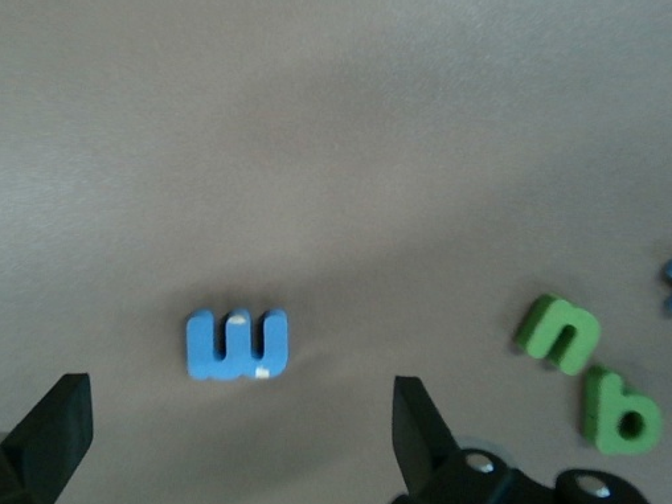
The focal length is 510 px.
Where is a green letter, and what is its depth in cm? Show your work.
Location: (558, 331)
Edges: (527, 317), (592, 350)
Size in the image = sqrt((592 - 527)**2 + (350 - 317)**2) = 73 px
Physical size ~ 2.5 cm
Distance from the camera = focal length * physical size / size in the image = 510 * 2.5 / 73 = 17.5 cm
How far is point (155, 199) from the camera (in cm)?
18.5
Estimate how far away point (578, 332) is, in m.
0.185
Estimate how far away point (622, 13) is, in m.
0.179
